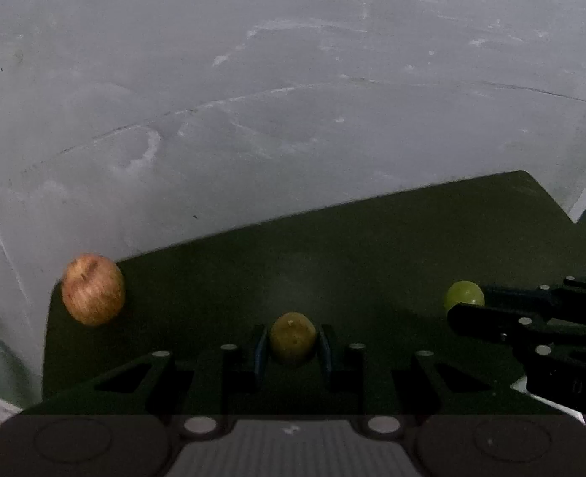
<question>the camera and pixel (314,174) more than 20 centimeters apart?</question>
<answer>yes</answer>
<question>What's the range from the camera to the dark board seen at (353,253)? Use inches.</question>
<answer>The dark board seen at (353,253) sits about 11.1 inches away.</answer>
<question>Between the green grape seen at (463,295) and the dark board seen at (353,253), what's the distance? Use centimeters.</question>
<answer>About 12.6 centimeters, straight-line.</answer>
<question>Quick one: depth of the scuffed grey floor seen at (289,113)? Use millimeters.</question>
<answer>About 259 millimeters from the camera.</answer>
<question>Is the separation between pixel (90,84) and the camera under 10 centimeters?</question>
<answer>no</answer>
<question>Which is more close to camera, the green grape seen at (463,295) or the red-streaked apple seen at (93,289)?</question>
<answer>Closer: the green grape</answer>
